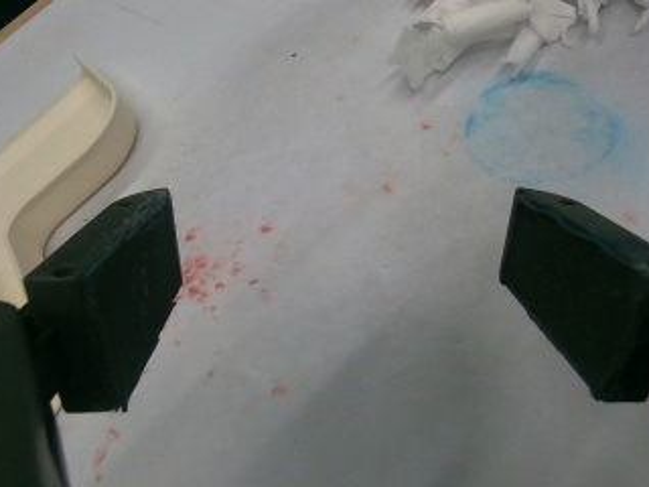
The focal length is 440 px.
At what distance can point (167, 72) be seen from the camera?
0.237 metres

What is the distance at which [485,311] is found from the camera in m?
0.121

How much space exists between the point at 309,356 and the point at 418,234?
5.1 cm

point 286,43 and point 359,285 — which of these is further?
point 286,43

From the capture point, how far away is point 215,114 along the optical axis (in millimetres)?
204

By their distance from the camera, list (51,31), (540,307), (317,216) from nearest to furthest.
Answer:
(540,307)
(317,216)
(51,31)

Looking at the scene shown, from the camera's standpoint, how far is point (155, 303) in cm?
9.3

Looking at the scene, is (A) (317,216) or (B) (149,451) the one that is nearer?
(B) (149,451)

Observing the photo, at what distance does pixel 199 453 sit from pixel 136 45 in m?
0.241

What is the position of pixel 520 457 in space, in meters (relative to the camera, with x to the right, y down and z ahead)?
(0.045, 0.050, 0.102)

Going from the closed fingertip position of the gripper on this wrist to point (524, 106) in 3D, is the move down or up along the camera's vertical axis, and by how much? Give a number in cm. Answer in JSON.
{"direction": "up", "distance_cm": 4.2}

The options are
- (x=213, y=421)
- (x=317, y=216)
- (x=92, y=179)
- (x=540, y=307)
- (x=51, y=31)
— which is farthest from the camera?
(x=51, y=31)

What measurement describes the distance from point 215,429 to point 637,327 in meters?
0.108

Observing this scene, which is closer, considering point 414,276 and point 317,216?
point 414,276

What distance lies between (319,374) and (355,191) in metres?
0.064

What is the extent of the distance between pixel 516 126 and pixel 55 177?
0.182 metres

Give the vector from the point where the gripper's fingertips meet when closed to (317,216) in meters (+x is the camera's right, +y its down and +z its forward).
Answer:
(-0.006, -0.005, 0.048)

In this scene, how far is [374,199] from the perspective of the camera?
15.1cm

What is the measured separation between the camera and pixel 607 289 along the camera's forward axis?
70 millimetres

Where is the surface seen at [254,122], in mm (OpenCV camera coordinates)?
(-31, -53, 192)

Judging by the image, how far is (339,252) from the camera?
14.5 cm

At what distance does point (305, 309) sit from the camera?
0.138 m

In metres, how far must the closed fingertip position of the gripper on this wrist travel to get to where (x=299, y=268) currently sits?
0.043

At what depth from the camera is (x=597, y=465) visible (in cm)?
9.7

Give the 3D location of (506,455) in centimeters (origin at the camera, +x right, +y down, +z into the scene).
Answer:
(4.2, 4.9, 10.3)

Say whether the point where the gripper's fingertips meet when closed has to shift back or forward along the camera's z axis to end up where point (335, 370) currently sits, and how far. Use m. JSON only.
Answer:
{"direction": "forward", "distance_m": 0.018}

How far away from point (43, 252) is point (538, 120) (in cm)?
20.5
